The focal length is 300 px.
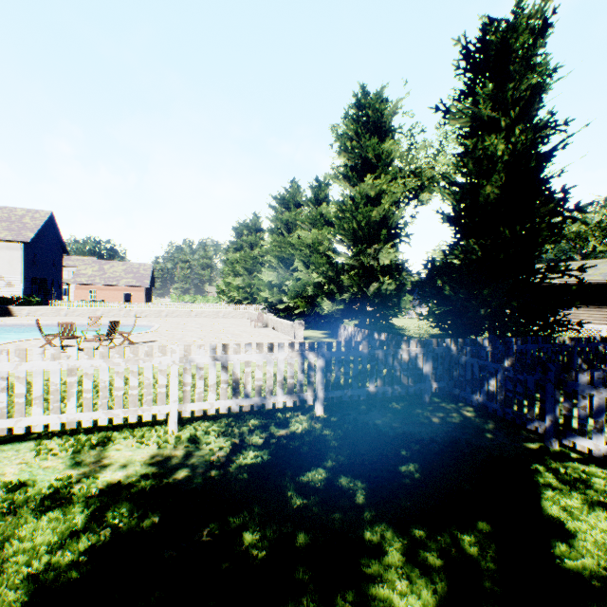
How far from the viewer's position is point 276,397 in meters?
5.69

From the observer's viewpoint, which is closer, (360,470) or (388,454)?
(360,470)

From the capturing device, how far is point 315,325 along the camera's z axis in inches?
861

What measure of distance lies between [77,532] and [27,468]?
1.79m

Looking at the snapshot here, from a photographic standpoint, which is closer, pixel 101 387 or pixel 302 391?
pixel 101 387

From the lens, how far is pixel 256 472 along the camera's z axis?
13.0 ft

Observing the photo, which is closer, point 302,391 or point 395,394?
point 302,391

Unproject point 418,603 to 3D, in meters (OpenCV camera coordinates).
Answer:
(0.86, 2.25, 2.28)

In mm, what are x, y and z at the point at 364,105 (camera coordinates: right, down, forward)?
(3045, -9845, 15109)

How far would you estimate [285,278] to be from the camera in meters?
25.2

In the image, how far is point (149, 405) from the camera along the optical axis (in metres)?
4.98

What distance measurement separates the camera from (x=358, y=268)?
16406mm

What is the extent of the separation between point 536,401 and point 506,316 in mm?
3601

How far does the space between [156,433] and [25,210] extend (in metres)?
43.3

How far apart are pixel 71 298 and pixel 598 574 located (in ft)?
235

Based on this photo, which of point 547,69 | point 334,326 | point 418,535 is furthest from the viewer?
point 334,326

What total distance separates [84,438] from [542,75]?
1407cm

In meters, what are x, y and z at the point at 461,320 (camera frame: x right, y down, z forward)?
(5.73, 0.60, 11.01)

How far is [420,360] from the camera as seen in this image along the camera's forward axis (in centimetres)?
691

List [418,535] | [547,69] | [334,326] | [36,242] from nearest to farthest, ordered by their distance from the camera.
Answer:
[418,535] → [547,69] → [334,326] → [36,242]

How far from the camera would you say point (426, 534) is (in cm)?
293

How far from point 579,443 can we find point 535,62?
35.9ft

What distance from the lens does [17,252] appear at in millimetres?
30469
